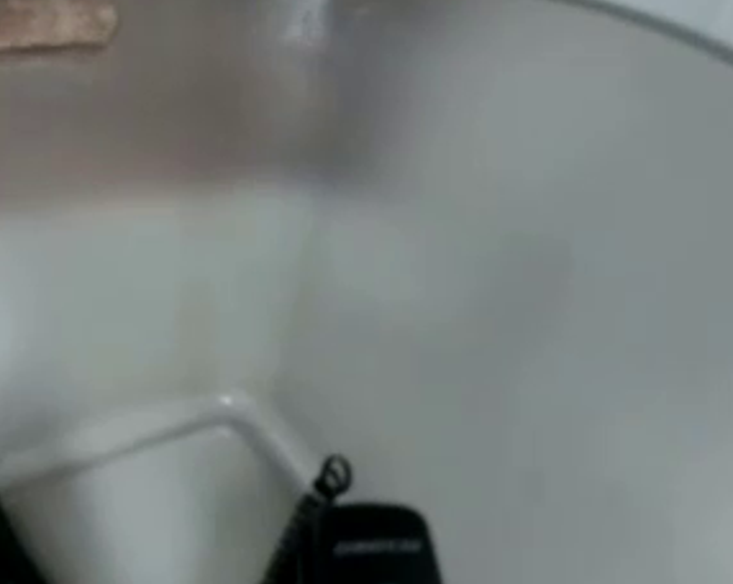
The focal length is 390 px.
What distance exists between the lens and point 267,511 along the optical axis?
0.584 feet

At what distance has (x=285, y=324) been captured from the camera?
0.209 meters

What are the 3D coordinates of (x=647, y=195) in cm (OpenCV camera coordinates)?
(6.9, -2.9, 8.9)

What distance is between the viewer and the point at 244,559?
15.1 cm

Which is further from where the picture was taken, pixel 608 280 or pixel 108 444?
pixel 108 444

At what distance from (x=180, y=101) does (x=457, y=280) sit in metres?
0.133

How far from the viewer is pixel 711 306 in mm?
77

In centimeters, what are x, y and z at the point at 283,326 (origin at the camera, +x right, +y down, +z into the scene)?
(-4.5, 1.8, 21.0)

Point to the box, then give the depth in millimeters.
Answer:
[636, 285], 91 millimeters

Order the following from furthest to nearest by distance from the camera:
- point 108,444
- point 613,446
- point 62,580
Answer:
point 108,444 > point 62,580 > point 613,446

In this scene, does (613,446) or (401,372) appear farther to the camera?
(401,372)

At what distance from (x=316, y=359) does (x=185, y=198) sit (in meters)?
0.099

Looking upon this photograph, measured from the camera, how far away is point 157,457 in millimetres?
188

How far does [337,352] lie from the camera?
0.599ft

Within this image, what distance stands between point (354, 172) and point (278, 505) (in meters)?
0.167

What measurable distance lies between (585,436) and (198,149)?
7.39 inches

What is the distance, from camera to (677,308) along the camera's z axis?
8.3cm

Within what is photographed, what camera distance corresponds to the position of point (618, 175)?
9.4 centimetres
